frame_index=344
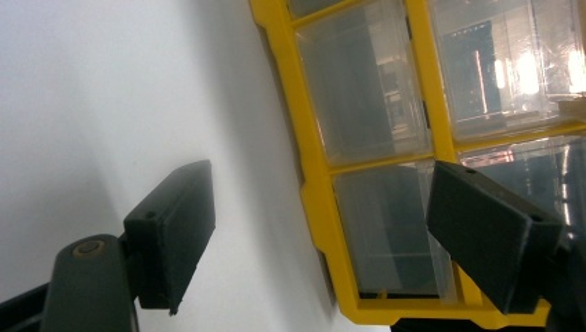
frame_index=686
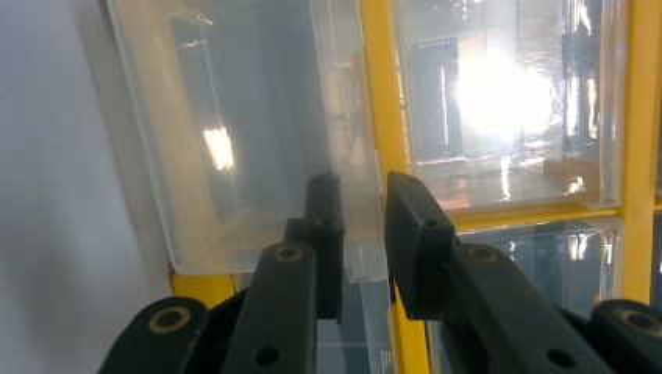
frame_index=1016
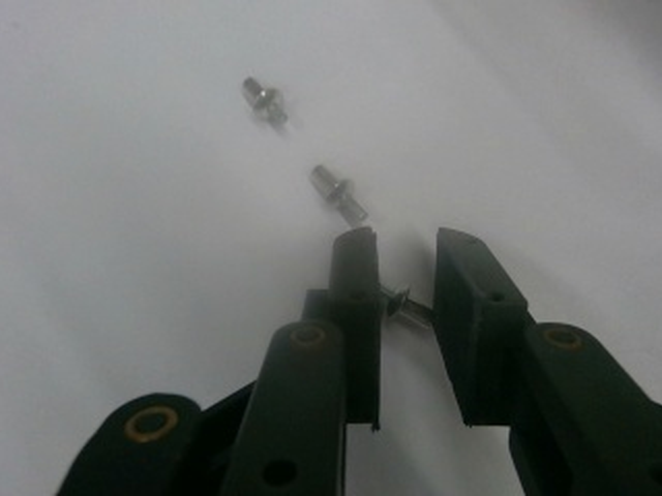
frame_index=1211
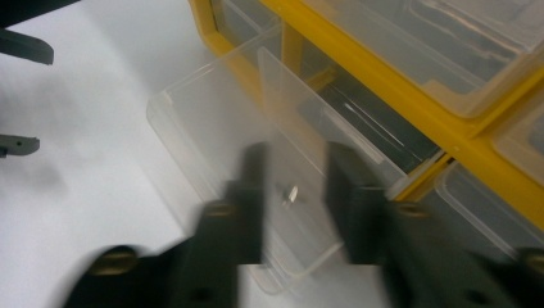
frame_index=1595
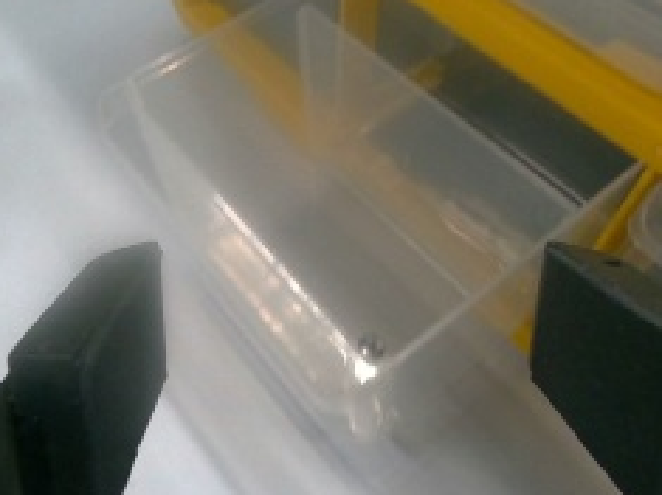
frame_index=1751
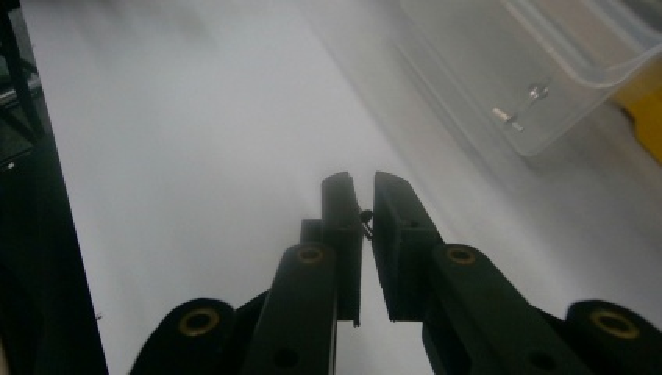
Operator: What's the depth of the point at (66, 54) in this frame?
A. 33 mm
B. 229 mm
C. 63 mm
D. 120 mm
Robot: B.
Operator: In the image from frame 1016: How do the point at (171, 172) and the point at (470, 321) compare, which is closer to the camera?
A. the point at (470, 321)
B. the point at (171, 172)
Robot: A.
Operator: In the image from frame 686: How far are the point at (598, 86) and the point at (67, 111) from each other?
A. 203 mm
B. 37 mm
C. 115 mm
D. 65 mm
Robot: A.
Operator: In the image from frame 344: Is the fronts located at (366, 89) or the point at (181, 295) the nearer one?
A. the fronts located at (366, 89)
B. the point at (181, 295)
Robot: B.
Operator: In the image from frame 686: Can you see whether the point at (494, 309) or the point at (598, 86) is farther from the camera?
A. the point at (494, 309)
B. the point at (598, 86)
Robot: B.
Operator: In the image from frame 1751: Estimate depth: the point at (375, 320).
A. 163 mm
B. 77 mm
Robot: A.
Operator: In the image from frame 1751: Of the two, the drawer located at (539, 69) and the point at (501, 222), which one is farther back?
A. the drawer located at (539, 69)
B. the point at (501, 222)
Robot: A.
